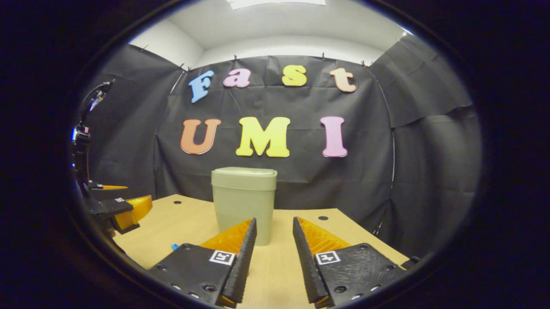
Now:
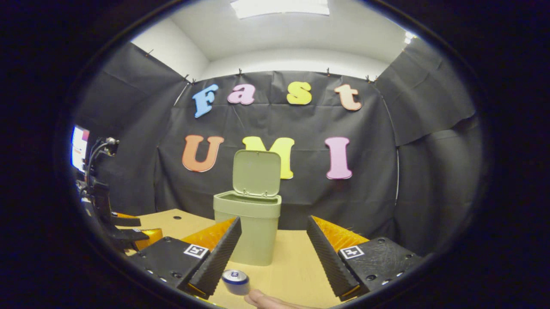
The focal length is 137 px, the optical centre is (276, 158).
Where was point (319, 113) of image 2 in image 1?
[314, 94]
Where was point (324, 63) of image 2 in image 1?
[319, 48]
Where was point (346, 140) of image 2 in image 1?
[341, 120]
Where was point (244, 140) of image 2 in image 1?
[240, 120]
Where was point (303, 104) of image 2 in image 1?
[298, 85]
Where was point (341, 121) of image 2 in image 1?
[336, 101]
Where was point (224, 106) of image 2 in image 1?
[220, 90]
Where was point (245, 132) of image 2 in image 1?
[241, 113]
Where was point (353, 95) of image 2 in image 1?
[348, 78]
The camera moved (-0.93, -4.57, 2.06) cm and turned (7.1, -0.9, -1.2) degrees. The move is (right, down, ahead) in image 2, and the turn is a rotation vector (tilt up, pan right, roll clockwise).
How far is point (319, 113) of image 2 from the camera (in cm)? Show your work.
In image 1: (314, 94)
Lens distortion: too large to triangulate
Depth ≈ 91.0 cm
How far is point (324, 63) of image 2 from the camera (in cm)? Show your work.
In image 1: (319, 48)
Lens distortion: too large to triangulate
Depth ≈ 106.7 cm
